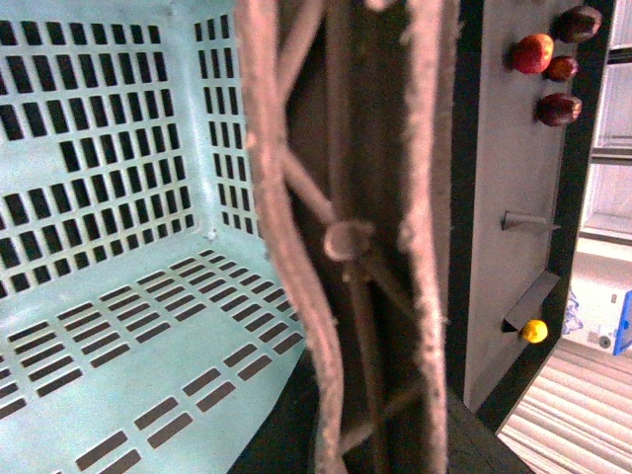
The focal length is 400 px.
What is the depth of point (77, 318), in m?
0.287
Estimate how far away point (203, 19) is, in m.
0.282
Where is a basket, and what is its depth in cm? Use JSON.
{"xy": [152, 345], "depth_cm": 26.8}
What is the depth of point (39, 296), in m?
0.278
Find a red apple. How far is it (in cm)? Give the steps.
Position in the image: (531, 54)
Endpoints: (512, 53), (552, 53)
Size in pixels = 552 - 512 = 40 px
Actual size ≈ 7.5 cm
Depth = focal length * actual size / size in pixels = 400 * 7.5 / 40 = 75.0 cm
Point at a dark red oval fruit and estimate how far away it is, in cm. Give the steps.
Position in the image: (558, 109)
Endpoints: (558, 93), (558, 125)
Size in pixels = 125 - 93 = 32 px
Actual size ≈ 7.9 cm
Depth = focal length * actual size / size in pixels = 400 * 7.9 / 32 = 98.8 cm
